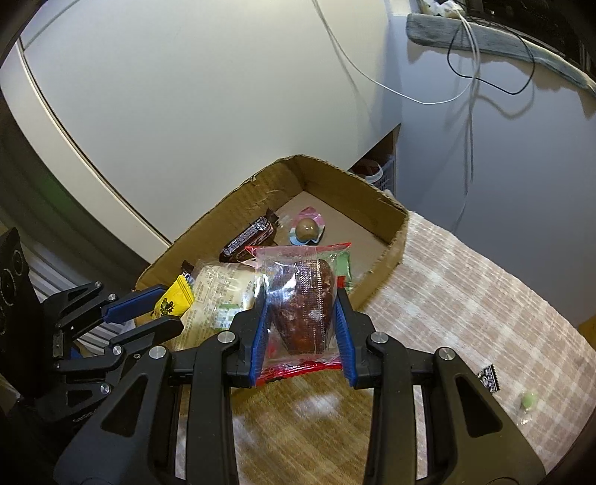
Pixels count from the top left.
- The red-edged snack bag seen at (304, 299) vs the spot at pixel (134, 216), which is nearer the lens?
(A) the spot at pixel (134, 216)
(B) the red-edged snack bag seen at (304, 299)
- (B)
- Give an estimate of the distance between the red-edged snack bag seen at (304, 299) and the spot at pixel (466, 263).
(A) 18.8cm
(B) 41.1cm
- (A)
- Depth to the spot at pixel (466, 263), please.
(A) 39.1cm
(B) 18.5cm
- (B)
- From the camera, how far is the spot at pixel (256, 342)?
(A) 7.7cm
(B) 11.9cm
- (A)
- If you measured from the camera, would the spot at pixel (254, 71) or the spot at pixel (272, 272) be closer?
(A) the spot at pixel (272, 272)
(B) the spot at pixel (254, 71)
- (A)
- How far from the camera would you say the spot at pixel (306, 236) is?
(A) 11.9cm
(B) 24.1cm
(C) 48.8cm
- (B)
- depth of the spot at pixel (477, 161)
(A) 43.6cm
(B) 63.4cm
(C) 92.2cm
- (A)
